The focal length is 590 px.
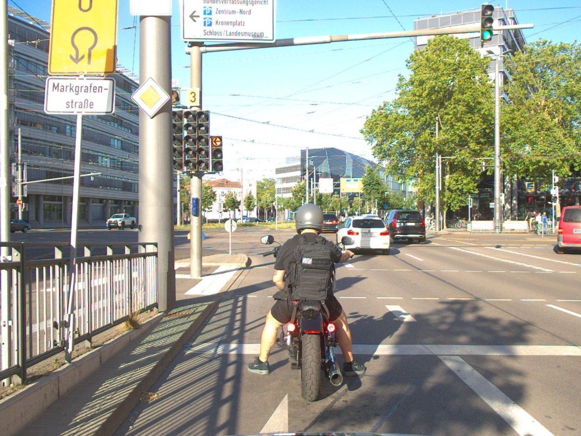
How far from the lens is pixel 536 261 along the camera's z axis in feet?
66.1

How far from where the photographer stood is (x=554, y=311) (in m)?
9.73

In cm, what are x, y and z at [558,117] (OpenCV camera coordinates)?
(3082, -1104, 6665)

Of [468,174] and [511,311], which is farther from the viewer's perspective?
[468,174]

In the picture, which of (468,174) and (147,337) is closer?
(147,337)

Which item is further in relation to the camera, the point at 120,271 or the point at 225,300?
the point at 225,300

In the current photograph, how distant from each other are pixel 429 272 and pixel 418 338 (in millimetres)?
9362

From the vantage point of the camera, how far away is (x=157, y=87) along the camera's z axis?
864 cm

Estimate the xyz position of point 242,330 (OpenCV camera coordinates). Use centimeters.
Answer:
(-64, 142, 780)

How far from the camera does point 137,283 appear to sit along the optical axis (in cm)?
724

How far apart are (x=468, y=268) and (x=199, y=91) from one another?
9.49m

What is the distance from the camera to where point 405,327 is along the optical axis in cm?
827

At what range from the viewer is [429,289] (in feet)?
40.8

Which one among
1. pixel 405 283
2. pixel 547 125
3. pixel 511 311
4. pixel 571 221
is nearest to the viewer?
pixel 511 311

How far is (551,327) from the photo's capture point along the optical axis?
27.1 feet

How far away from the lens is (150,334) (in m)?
6.89

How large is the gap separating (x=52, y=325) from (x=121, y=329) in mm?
2096

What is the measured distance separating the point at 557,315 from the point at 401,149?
180 ft

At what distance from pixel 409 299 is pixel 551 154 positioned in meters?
55.1

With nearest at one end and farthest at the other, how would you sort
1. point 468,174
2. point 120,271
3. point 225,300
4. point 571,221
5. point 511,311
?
1. point 120,271
2. point 511,311
3. point 225,300
4. point 571,221
5. point 468,174

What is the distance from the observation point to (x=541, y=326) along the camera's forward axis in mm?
8304

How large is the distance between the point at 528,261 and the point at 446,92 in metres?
43.2

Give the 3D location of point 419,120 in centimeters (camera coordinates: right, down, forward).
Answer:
(1373, -985, 6180)
